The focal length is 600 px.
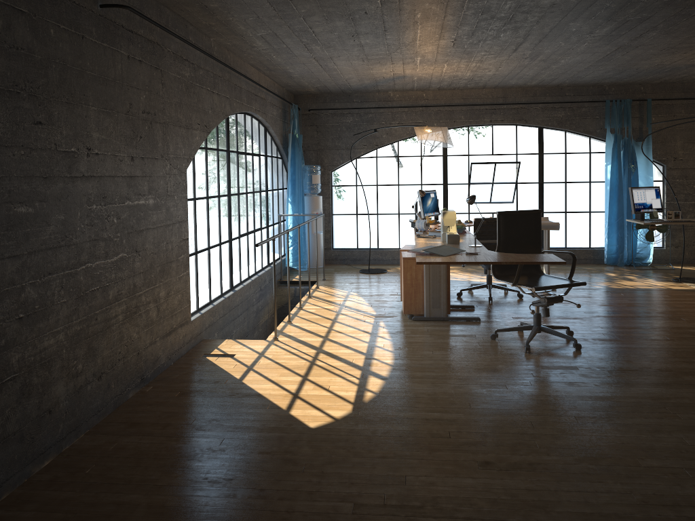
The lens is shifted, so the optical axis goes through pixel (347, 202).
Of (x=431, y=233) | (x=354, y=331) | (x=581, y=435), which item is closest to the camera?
(x=581, y=435)

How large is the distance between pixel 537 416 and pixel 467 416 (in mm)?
372

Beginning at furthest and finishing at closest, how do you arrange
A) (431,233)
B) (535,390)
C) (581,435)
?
(431,233) > (535,390) > (581,435)

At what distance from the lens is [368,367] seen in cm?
410

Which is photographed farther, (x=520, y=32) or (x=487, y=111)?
(x=487, y=111)

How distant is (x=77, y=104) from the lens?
3.08m

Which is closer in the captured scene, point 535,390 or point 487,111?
point 535,390

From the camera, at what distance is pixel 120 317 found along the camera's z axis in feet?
11.5

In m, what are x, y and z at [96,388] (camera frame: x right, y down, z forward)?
(-1.35, 1.00, 3.22)

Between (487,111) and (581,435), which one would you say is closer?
(581,435)

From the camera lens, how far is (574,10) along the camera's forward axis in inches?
176

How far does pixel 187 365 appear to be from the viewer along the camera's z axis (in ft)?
13.8

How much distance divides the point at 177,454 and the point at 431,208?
462 cm

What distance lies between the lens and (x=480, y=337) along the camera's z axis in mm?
4800

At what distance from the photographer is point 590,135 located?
8.42 m

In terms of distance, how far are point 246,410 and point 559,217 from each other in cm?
1584

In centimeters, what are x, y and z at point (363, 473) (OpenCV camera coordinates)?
(7, 120, 264)

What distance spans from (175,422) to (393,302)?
328 centimetres

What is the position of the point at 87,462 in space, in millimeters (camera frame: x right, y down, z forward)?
(-1210, 1213, 2785)

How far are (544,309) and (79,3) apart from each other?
3.72m

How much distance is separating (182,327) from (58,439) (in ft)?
5.19

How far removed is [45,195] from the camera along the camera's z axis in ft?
9.17

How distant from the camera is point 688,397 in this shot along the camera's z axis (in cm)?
347
